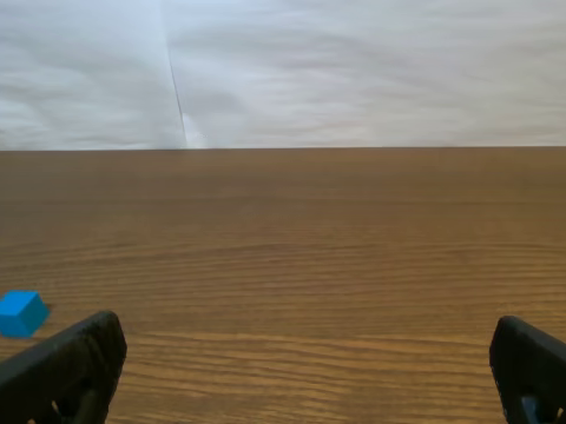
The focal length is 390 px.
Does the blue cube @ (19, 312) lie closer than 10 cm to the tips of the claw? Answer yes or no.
no
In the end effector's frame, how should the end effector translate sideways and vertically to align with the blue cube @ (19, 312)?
left: 23.4 cm; down: 14.2 cm
